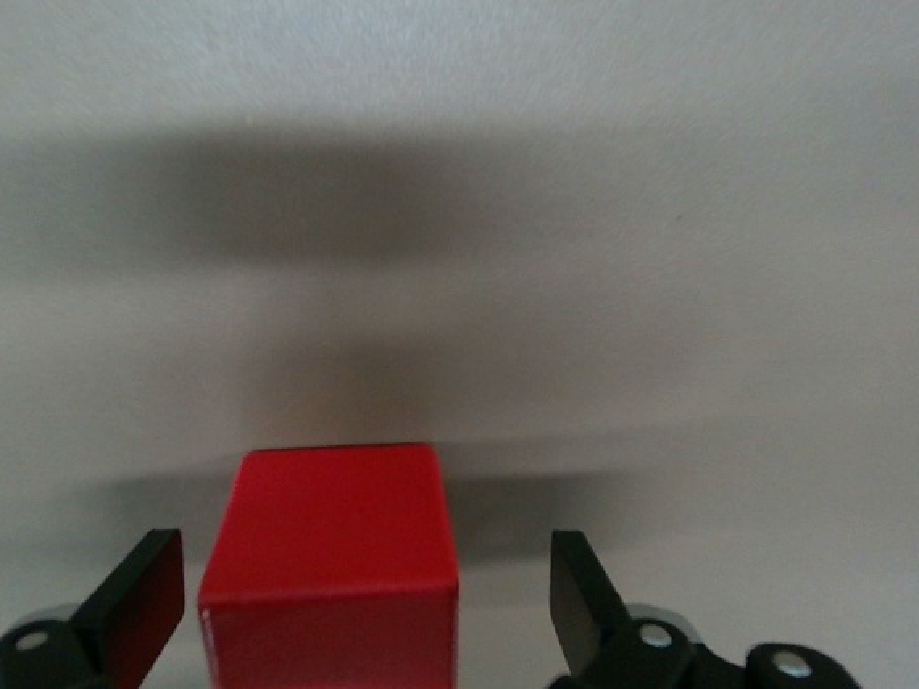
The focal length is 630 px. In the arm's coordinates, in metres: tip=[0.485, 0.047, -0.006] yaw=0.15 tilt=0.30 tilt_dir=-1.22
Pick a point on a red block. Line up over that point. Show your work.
Red block: pixel (329, 560)
Spot straight below the gripper: (368, 540)
Error right in the picture ≈ -0.006 m
Error up in the picture ≈ 0.029 m, after correcting for the viewing angle (in raw pixels, the point is below the landing spot)
Picture right, in the arm's axes = (cos(yaw), sin(yaw)) = (cos(0.15), sin(0.15)) = (0.989, 0.149)
Picture up, in the arm's axes = (-sin(yaw), cos(yaw)) = (-0.149, 0.989)
Move = error right × picture right + error up × picture up = -0.006 × (0.989, 0.149) + 0.029 × (-0.149, 0.989) = (-0.010, 0.028) m
Goal = tip + move = (0.485, 0.047) + (-0.010, 0.028) = (0.475, 0.075) m
Distance to move = √((-0.010)² + 0.028²) = 0.030 m
Already lined up (within 0.02 m)? 0.030 ≥ 0.02, so no
